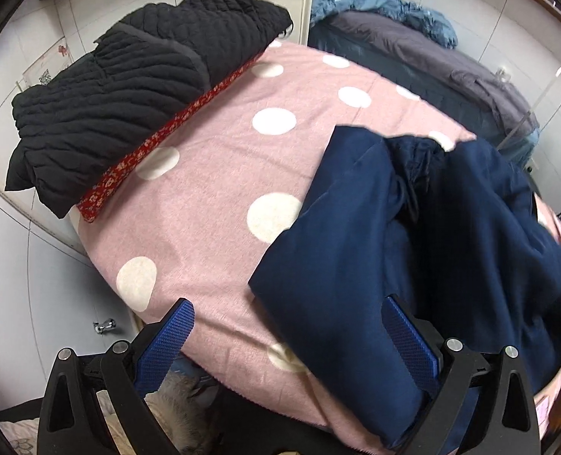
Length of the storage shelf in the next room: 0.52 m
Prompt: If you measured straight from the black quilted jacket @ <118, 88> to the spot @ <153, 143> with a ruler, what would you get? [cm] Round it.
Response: 12

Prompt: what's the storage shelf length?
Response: 0.52 m

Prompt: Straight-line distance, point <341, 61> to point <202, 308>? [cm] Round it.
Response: 65

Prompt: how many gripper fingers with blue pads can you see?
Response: two

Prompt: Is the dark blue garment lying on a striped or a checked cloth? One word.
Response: Dotted

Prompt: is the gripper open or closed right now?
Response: The gripper is open.

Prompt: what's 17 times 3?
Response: 51

